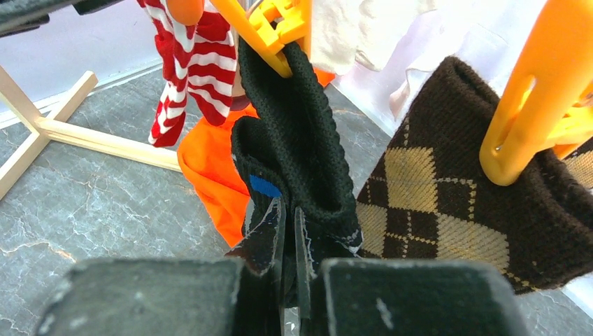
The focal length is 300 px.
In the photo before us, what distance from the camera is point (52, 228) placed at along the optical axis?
0.412 metres

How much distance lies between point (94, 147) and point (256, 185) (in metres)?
0.445

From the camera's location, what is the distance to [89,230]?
1.375 feet

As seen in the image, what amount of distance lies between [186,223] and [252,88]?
37.8 centimetres

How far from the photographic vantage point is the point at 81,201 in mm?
438

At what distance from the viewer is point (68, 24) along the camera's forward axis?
512 mm

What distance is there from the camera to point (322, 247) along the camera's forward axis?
3.31 inches

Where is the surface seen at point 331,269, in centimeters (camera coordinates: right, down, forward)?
(0.4, 1.1, 3.3)

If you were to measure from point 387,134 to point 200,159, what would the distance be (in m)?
0.368

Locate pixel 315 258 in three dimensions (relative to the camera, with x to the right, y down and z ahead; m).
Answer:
(0.005, 0.023, 0.076)

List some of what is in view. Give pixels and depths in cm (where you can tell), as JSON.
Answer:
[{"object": "orange clip", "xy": [269, 29], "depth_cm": 10.1}, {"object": "brown argyle sock", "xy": [447, 203]}]

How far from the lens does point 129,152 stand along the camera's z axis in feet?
1.550

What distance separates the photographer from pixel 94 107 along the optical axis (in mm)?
526

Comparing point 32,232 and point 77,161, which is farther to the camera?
point 77,161

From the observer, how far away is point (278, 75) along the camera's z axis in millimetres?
116

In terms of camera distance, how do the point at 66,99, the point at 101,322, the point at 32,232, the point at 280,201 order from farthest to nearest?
the point at 66,99, the point at 32,232, the point at 280,201, the point at 101,322

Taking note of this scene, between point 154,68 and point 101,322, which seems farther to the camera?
point 154,68

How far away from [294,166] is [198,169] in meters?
0.344
